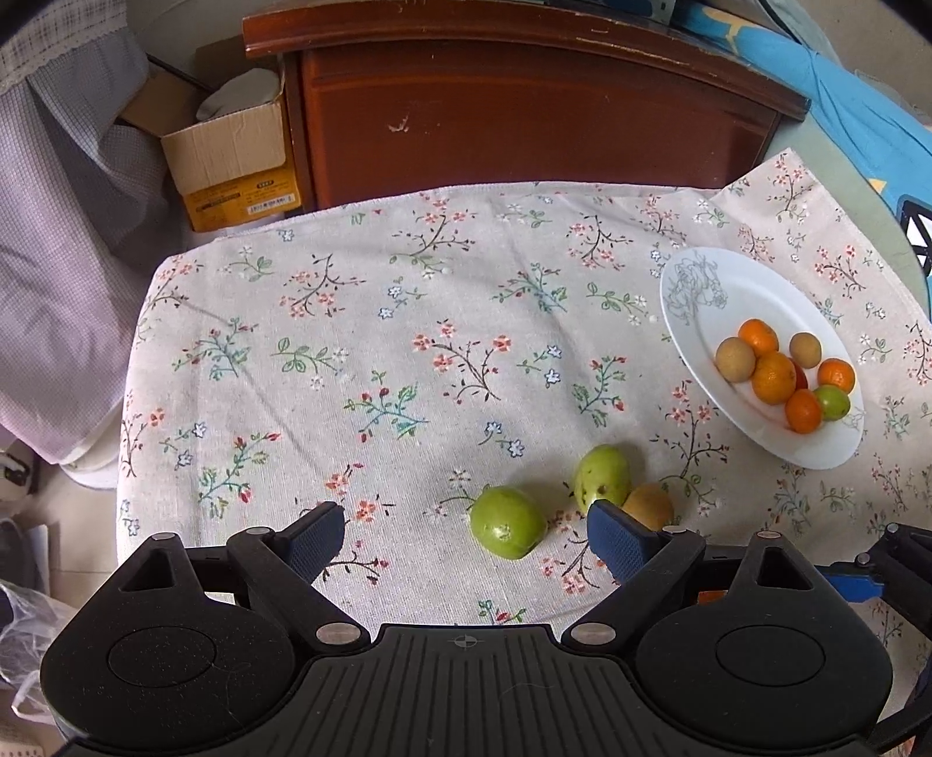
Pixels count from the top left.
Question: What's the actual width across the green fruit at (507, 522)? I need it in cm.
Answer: 3.2 centimetres

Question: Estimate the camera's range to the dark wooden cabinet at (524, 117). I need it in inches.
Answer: 10.7 inches

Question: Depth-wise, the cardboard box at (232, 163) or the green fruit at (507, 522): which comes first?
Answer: the green fruit

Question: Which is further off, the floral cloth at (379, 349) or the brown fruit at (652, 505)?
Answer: the floral cloth

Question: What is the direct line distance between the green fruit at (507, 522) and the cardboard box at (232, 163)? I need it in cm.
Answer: 40.9 centimetres

